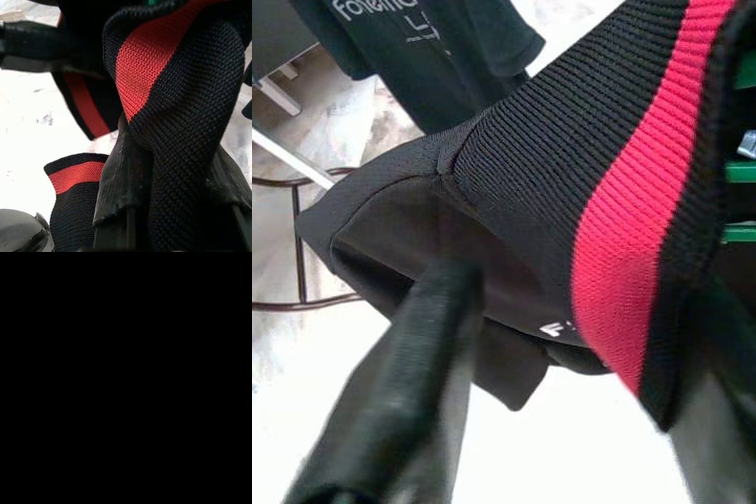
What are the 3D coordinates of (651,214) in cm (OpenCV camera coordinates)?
(2.2, -0.6, 6.3)

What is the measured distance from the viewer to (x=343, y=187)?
15.5 centimetres

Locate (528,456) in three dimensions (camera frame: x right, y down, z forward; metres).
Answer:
(0.050, 0.407, 0.842)

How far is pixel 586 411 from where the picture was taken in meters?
0.832

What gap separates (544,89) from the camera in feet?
0.261

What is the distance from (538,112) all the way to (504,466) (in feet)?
2.941

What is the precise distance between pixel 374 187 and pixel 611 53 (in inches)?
3.62

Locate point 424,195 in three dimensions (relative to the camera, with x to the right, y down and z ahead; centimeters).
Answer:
(-2.2, -1.6, 12.3)

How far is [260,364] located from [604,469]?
0.940m

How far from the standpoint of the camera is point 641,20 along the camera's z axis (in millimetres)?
64

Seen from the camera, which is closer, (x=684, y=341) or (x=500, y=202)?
(x=684, y=341)

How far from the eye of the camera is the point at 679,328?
0.222 feet

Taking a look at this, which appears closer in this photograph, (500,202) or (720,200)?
(720,200)

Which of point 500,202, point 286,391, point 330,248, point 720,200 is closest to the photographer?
point 720,200

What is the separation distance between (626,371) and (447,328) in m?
0.034

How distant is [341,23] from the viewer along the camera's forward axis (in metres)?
0.704

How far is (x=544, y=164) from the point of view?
0.079 m

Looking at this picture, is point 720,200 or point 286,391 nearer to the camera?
point 720,200

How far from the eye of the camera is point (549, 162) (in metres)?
0.077

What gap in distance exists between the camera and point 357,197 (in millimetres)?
146

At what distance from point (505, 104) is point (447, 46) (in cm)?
56.9

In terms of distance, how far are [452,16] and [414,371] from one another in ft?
1.872

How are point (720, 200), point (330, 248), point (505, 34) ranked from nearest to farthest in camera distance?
point (720, 200), point (330, 248), point (505, 34)
